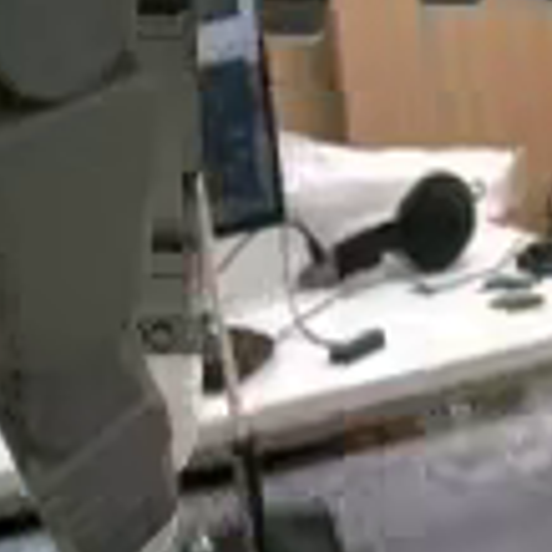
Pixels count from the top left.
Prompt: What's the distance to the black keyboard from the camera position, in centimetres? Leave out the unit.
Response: not visible

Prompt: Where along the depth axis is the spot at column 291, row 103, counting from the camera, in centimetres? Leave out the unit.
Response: 268.8

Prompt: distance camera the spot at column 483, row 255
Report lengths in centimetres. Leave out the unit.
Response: 97.7

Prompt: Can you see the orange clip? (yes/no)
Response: no

